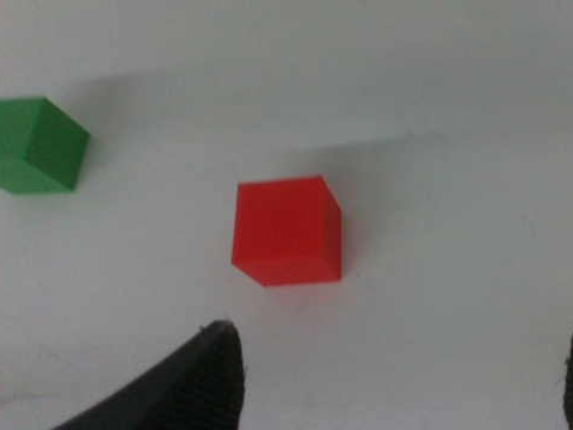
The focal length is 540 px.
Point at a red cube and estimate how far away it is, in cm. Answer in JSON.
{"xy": [287, 229], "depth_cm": 29.5}
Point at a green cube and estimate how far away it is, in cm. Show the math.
Pixel: (37, 146)
Edge pixels: (41, 97), (41, 194)
Size in the image = 194 - 97 = 97 px
Real size ≈ 6.9 cm
Depth = focal length × real size / size in the image = 540 × 6.9 / 97 = 38.4 cm
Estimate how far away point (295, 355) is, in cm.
31.6
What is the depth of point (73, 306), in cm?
35.3
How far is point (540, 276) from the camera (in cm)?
31.0
